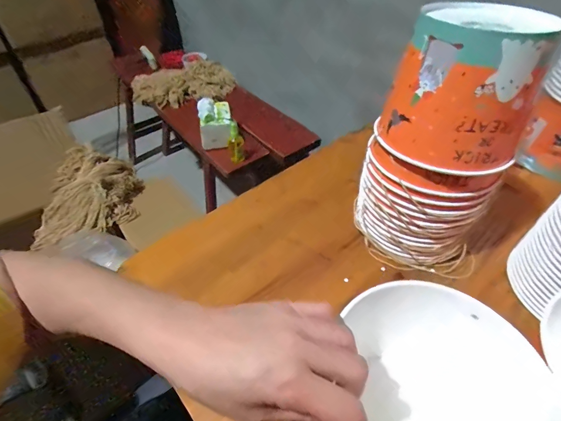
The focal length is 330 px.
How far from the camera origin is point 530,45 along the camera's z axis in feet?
0.932

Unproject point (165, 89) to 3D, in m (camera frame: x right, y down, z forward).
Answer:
(-0.446, -0.468, 1.262)

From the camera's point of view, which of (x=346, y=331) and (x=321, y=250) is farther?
(x=321, y=250)

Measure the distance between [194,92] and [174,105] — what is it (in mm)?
109

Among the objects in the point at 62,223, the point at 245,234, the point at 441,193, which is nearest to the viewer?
the point at 441,193

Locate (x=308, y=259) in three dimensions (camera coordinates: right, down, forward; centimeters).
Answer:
(4.2, 7.3, 48.9)

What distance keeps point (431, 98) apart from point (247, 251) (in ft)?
1.050

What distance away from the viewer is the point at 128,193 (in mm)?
950

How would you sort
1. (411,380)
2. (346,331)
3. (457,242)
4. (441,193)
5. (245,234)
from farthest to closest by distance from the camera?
(245,234) → (457,242) → (441,193) → (411,380) → (346,331)

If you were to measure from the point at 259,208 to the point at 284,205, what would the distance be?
0.041 m

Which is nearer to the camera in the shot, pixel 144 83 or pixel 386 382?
pixel 386 382

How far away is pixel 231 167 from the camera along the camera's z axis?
981mm

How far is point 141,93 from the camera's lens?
4.078 ft

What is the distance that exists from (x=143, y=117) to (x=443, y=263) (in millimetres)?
1607

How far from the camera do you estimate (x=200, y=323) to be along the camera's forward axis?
23.3 centimetres

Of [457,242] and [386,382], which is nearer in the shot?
[386,382]

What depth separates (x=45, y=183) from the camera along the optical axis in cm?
92.7

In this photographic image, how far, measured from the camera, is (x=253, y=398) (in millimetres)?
192

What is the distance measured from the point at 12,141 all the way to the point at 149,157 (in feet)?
3.424

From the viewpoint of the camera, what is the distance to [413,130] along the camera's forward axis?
1.161ft

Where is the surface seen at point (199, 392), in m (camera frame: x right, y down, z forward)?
(-0.051, 0.114, 0.204)

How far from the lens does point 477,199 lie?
1.300 ft

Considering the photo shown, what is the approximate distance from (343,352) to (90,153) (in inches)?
38.25
